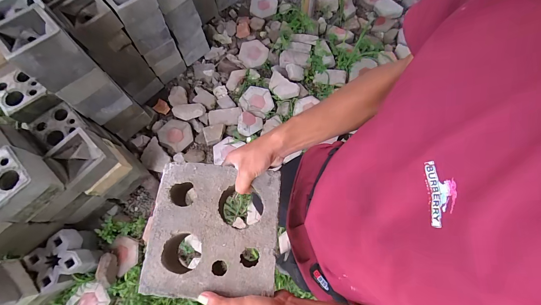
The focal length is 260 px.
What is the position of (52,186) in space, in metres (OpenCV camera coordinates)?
(-0.838, 0.132, 0.990)

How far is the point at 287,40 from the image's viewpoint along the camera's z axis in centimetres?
173.6

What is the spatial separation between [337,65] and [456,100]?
1.705 meters

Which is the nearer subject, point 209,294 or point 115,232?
point 209,294

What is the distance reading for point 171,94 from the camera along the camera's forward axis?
155.3cm

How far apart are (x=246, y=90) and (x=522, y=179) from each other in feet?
5.247

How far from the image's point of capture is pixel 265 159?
41.2 centimetres

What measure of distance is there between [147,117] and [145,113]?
0.031 m

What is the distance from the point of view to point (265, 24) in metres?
1.861

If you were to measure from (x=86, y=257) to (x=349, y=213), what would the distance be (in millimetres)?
1429

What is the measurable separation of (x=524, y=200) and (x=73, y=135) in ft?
4.715

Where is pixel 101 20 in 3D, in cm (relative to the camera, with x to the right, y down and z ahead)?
(-72.7, -56.9, 111.0)

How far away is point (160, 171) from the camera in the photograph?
150.7 cm

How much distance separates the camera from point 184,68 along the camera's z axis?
1.707 meters

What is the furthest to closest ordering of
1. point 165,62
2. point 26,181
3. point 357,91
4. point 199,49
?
1. point 199,49
2. point 165,62
3. point 26,181
4. point 357,91

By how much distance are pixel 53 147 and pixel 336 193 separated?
1.322 m

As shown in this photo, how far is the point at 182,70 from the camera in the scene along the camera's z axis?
5.581ft

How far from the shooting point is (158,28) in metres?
1.338

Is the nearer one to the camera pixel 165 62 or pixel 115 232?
pixel 115 232

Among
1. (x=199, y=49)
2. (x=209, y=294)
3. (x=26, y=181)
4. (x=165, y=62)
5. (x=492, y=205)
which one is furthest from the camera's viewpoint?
(x=199, y=49)

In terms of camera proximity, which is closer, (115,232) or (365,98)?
(365,98)

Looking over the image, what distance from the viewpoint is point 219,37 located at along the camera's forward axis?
70.85 inches

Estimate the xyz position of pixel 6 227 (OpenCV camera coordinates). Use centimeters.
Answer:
(-101.8, 29.0, 99.3)
